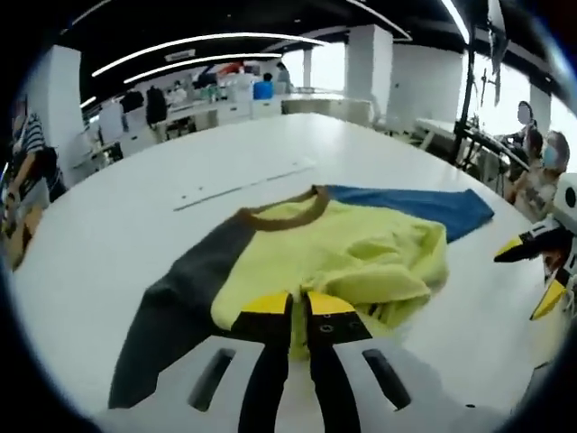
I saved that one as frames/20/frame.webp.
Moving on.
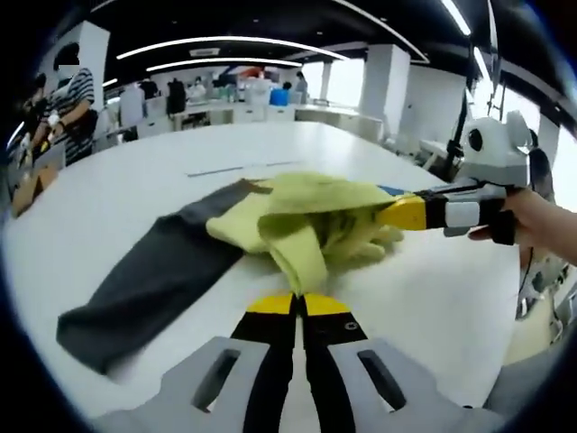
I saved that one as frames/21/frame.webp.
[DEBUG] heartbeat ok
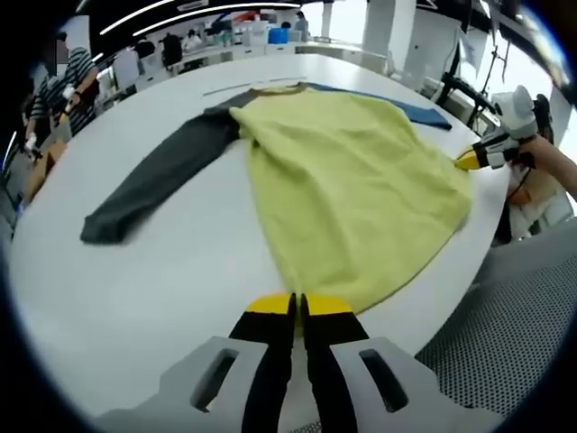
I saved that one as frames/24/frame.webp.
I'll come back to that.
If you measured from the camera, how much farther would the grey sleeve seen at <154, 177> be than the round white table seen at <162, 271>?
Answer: About 5.3 cm further away.
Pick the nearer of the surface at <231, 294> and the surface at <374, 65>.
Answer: The surface at <231, 294> is closest.
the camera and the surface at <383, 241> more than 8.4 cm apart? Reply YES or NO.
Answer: YES
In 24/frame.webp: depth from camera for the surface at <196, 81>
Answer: Somewhere near 46.8 cm.
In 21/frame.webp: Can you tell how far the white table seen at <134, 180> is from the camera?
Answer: Around 32.4 cm.
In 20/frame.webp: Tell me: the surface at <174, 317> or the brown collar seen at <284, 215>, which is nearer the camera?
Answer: Closer: the surface at <174, 317>
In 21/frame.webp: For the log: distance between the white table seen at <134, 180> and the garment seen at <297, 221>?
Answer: About 42.3 cm.
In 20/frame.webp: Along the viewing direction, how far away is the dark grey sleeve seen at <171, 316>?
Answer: Approximately 13.0 cm.
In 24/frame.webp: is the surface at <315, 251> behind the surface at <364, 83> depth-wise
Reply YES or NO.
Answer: NO
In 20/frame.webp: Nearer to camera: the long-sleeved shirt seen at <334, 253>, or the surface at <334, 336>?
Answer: The surface at <334, 336>, I think.
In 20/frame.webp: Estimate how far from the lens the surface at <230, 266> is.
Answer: Maybe 18.2 cm.
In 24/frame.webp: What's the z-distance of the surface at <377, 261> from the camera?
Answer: Approximately 14.0 cm.
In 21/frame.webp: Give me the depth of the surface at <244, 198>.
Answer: 28.7 cm.
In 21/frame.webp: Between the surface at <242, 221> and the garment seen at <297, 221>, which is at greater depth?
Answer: The surface at <242, 221>, by depth.
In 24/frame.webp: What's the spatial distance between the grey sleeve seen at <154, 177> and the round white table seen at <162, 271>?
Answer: roughly 12.5 cm
